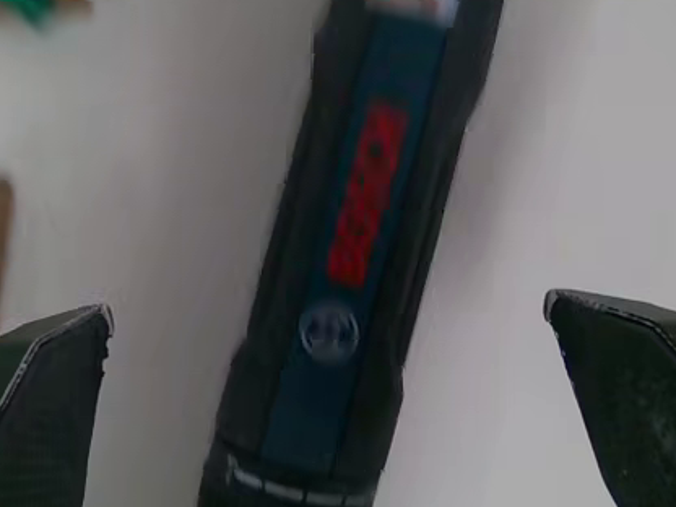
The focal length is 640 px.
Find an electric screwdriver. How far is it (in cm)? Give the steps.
Position in the image: (309, 408)
Edge pixels: (274, 227), (428, 267)
Apparent span = √((428 - 274)² + (267 - 227)²) = 159 px
Actual span ≈ 3.0 cm
Depth = focal length · actual span / apparent span = 640 · 3.0 / 159 = 12.1 cm
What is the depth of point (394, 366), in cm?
11.8
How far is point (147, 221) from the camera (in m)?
0.16
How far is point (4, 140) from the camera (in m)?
0.16
